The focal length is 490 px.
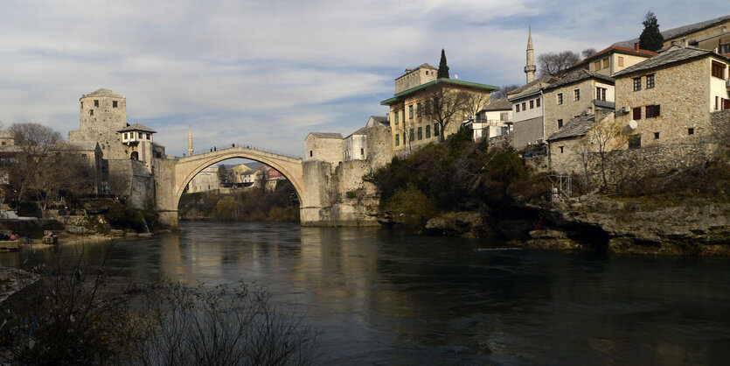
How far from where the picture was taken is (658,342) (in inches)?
396

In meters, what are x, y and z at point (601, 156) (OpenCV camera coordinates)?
(12.34, -1.39, 25.44)

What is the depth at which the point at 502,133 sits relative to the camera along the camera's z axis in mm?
38219

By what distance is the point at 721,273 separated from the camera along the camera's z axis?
1647 centimetres

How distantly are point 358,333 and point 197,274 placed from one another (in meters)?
10.7

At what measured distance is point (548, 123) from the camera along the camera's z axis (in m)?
30.6

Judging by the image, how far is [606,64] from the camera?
35188 millimetres

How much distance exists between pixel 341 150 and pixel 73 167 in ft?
90.4

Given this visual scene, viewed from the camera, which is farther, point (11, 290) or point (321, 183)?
point (321, 183)

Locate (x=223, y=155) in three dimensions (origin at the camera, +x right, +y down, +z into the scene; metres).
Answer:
(-15.61, -3.04, 53.62)

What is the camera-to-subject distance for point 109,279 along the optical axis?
53.2ft

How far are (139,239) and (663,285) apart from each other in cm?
3572

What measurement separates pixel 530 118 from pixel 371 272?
712 inches

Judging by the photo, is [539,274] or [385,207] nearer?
[539,274]

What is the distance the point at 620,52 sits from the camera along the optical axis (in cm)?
3431

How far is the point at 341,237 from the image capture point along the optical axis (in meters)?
37.9

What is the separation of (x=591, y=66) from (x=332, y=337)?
114ft

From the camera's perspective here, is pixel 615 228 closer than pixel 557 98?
Yes

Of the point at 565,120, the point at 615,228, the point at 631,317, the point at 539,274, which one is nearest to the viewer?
the point at 631,317

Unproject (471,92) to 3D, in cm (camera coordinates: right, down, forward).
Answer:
(1065, -904, 4859)

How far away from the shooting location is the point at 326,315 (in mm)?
12500

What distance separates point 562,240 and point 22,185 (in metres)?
37.1

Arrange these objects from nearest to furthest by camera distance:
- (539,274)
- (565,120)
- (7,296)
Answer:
(7,296), (539,274), (565,120)
